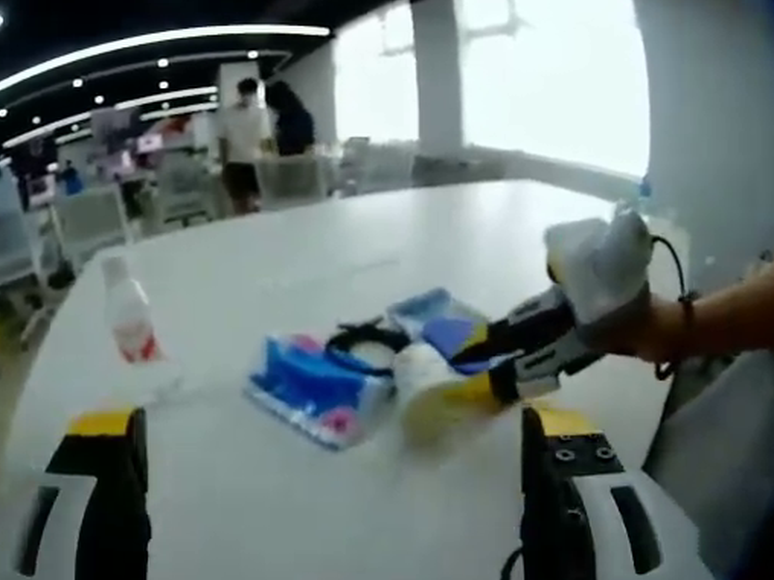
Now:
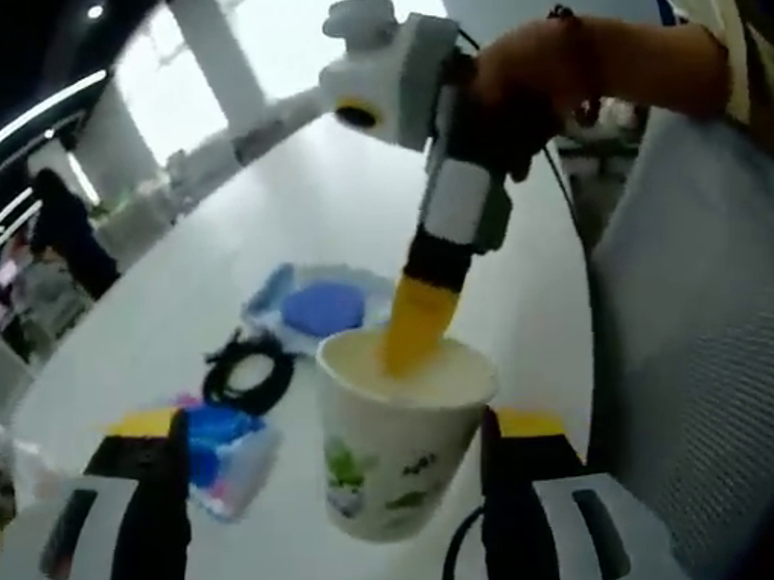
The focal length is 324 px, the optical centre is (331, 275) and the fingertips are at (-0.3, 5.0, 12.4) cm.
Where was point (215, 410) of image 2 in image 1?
[335, 366]
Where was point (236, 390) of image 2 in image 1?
[358, 362]
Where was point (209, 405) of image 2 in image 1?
[329, 359]
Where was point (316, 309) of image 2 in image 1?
[450, 337]
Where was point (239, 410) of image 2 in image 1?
[364, 374]
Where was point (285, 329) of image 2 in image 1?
[420, 339]
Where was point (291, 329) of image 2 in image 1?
[425, 342]
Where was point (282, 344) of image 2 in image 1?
[408, 348]
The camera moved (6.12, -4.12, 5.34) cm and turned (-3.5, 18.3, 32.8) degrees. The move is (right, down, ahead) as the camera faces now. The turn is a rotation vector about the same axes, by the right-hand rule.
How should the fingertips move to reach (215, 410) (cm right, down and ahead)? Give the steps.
In image 1: (335, 366)
Lens distortion: too large to triangulate
Estimated depth ≈ 28.4 cm
Right of the camera ≈ -11.3 cm
Down from the camera ≈ 13.3 cm
From the fingertips = (right, down, depth) − fingertips = (-11.3, 13.3, 28.4) − (-0.3, 5.0, 12.4) = (-11.0, 8.3, 16.0) cm
Would the fingertips close on that exact spot? no
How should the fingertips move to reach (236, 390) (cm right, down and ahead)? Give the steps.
In image 1: (358, 362)
Lens distortion: too large to triangulate
Estimated depth ≈ 30.6 cm
Right of the camera ≈ -9.6 cm
Down from the camera ≈ 11.8 cm
From the fingertips = (right, down, depth) − fingertips = (-9.6, 11.8, 30.6) − (-0.3, 5.0, 12.4) = (-9.3, 6.8, 18.2) cm
Would the fingertips close on that exact spot? no
